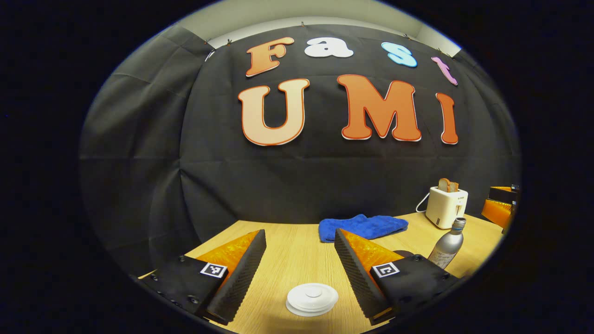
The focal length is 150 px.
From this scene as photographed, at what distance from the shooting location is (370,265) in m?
0.070

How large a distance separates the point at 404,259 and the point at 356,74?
674 millimetres

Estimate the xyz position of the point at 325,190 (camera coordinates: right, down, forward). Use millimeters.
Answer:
(111, 91, 574)

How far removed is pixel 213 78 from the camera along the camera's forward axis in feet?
1.781

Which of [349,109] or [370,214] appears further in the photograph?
[370,214]

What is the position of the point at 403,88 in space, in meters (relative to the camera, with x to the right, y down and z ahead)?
(0.452, -0.397, 0.418)

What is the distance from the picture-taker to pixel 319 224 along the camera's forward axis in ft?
1.880

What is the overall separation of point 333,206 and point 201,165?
24.59 inches

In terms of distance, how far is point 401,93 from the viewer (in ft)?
1.392

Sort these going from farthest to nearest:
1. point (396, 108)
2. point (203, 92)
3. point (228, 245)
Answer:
point (203, 92) → point (396, 108) → point (228, 245)

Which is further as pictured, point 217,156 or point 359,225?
point 217,156

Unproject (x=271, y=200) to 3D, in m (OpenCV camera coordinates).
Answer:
(-0.112, 0.146, 0.618)

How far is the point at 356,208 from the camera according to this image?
0.567 m

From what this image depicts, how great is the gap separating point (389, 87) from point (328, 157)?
43.7cm

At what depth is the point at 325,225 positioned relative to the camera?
543 mm

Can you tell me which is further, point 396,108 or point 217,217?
point 217,217

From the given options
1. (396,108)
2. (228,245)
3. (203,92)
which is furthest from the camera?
(203,92)

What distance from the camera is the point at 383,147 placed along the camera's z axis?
0.496m

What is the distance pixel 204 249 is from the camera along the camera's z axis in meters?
0.348

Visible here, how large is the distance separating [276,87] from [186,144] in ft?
1.678

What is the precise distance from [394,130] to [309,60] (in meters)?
0.497

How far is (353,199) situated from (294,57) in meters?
0.761

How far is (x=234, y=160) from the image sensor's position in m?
0.604
